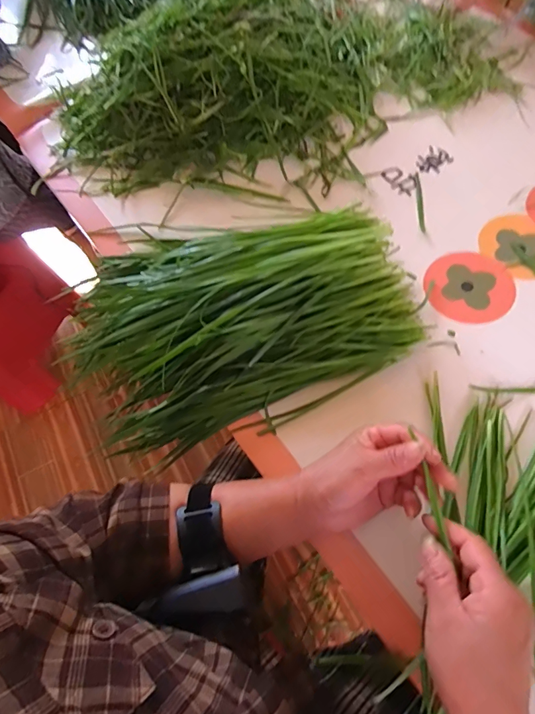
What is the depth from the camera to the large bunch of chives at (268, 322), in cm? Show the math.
Opposite edges: (67, 359), (391, 245)
Real span across the view ≈ 34.7 cm
Apparent span = √((391 - 67)² + (359 - 245)²) = 343 px
Focal length ≈ 430 px
Distance from the camera = focal length × real span / apparent span = 430 × 34.7 / 343 = 43.5 cm
